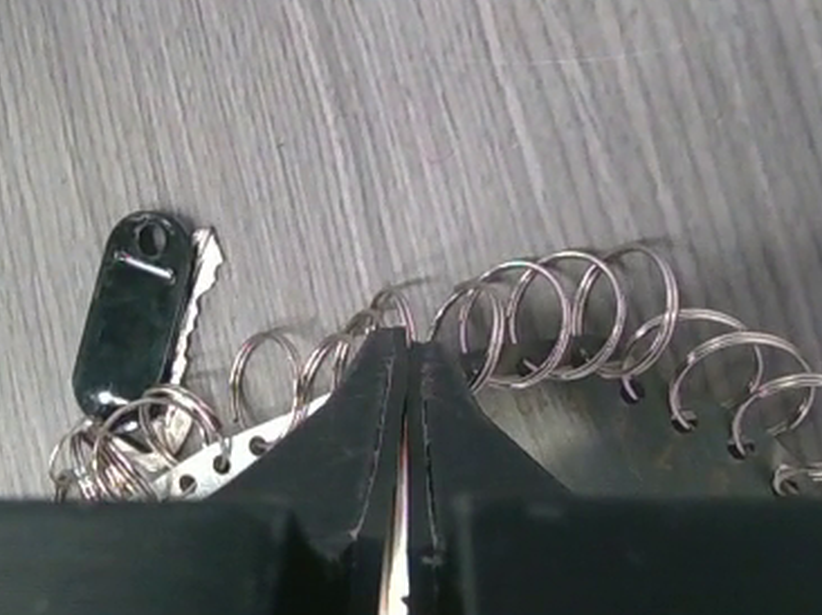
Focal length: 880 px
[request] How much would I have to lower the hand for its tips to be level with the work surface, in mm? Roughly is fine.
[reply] I'd estimate 17 mm.
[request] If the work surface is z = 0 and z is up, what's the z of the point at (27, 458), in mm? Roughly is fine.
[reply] It's 0 mm up.
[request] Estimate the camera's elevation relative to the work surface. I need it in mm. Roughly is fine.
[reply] It's 156 mm up.
